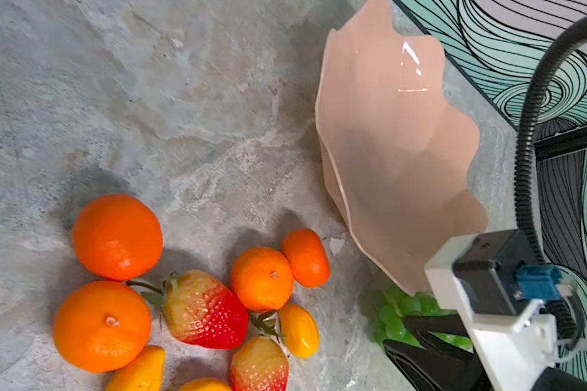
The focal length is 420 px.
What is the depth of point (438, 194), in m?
0.452
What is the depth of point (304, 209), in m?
0.351
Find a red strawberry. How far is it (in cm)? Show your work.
Position in the image: (259, 362)
Edge pixels: (231, 387), (285, 387)
Size in pixels = 285 - 231 = 54 px
Real size ≈ 3.4 cm
Distance = focal length · real size / size in pixels = 420 · 3.4 / 54 = 26.4 cm
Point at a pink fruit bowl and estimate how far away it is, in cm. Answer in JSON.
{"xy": [397, 141], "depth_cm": 44.5}
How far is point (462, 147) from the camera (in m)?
0.462
